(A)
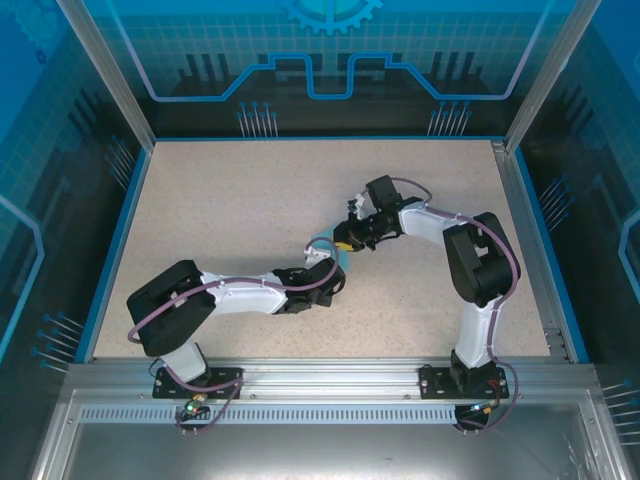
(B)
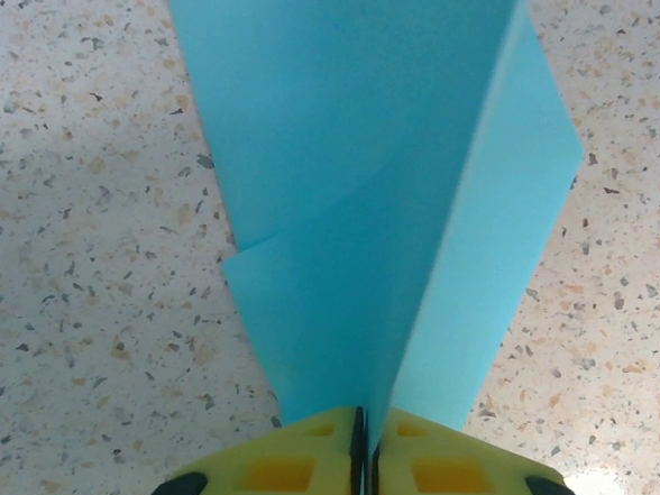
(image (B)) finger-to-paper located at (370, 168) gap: 0.064 meters.
